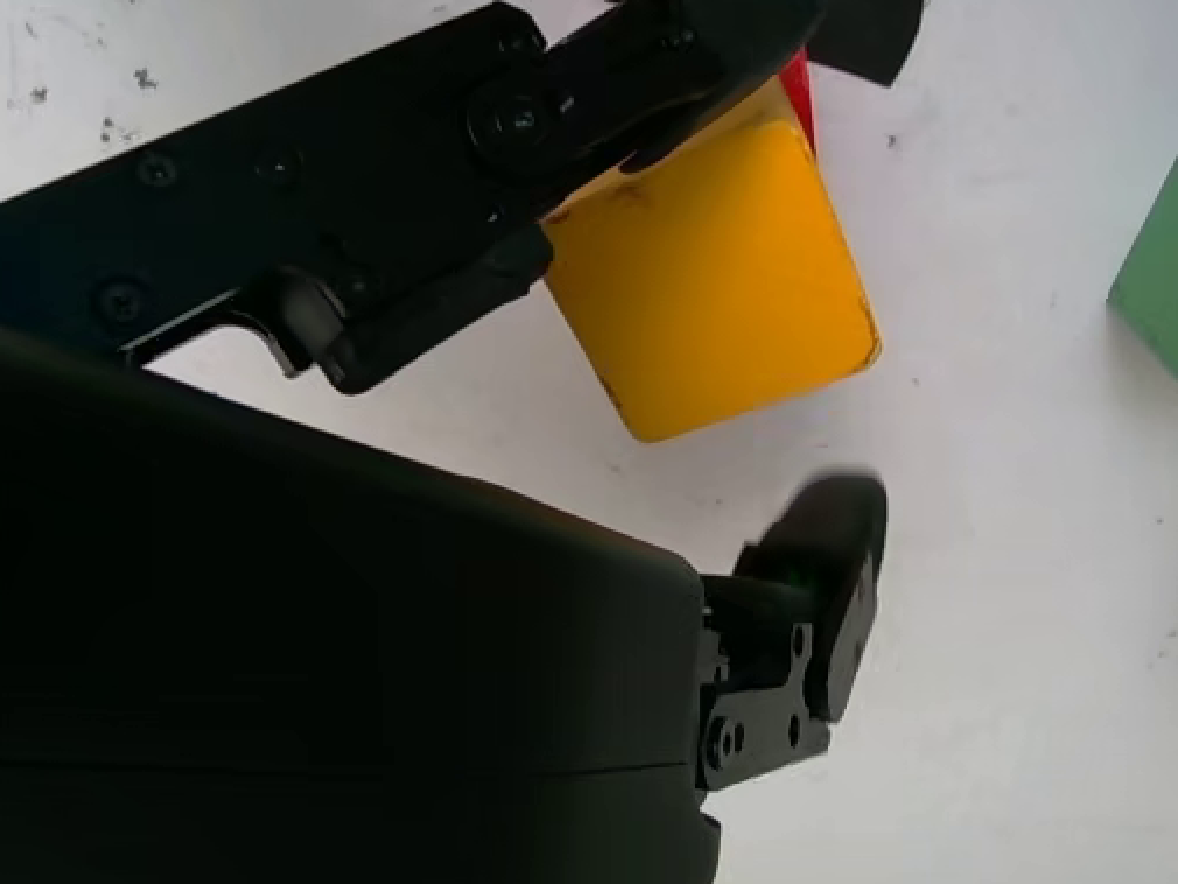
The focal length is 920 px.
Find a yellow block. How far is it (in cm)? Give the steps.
Position in the image: (717, 276)
Opposite edges: (561, 308), (836, 216)
Size in pixels = sqrt((836 - 561)^2 + (308 - 216)^2) = 290 px
Physical size ≈ 4.7 cm
Depth = focal length * physical size / size in pixels = 920 * 4.7 / 290 = 14.9 cm
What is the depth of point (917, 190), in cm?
24.4
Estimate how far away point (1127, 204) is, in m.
0.243
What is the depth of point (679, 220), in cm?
14.5
